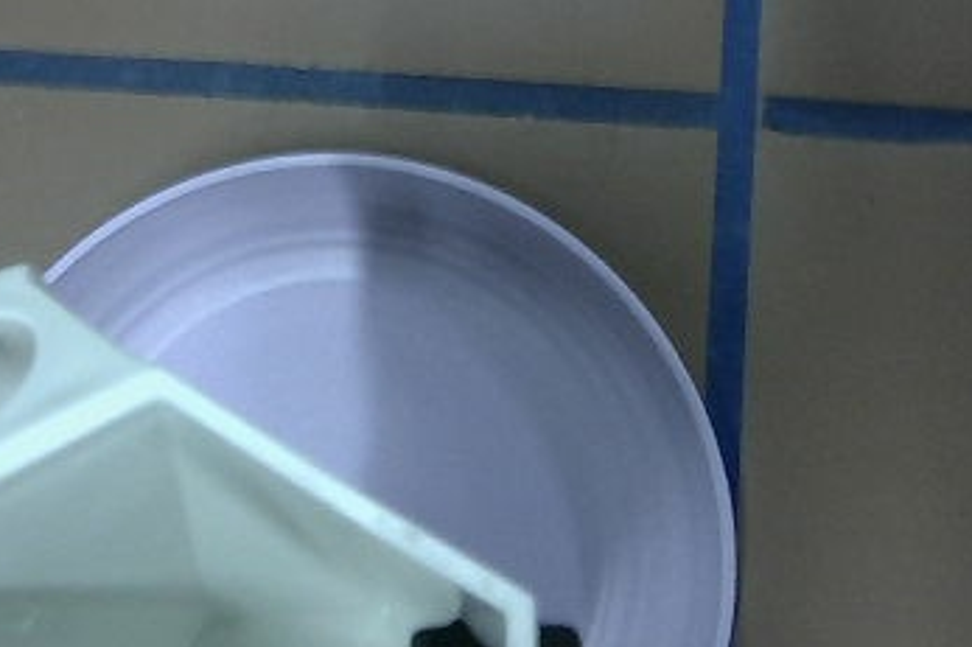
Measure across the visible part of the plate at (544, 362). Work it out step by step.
True size ≈ 16.6 cm
Opposite edges: (201, 174), (731, 606)
Apparent size = √((731 − 201)² + (606 − 174)²) = 684 px
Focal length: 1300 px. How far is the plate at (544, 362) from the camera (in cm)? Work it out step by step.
Distance from the camera = focal length × true size / apparent size = 1300 × 16.6 / 684 = 31.5 cm
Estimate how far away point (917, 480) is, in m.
0.34
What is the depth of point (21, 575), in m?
0.18
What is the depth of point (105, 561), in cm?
18.8
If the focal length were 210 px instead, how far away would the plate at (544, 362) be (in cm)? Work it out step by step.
Distance from the camera = focal length × true size / apparent size = 210 × 16.6 / 684 = 5.1 cm
